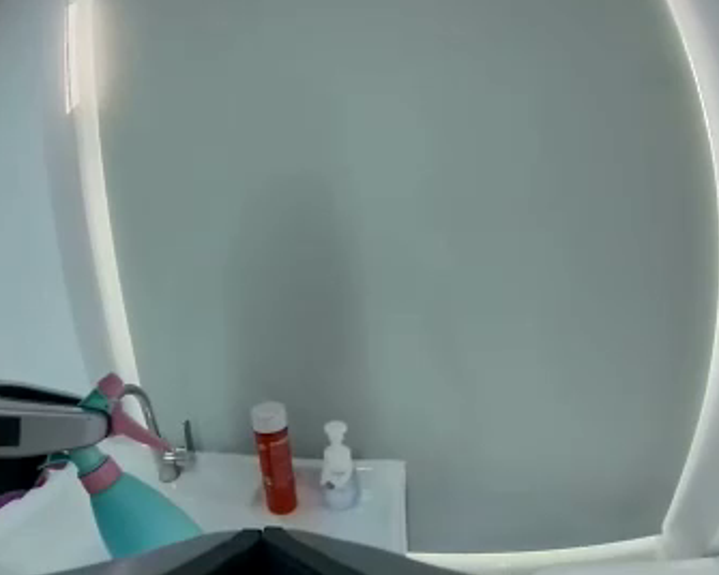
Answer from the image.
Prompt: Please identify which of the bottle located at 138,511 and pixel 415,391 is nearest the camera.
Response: The bottle located at 138,511

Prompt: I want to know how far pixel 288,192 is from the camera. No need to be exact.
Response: 71 cm

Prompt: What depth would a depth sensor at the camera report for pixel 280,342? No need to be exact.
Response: 73 cm

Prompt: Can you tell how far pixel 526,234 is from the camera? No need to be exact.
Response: 68 cm

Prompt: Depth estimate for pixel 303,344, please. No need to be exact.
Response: 72 cm

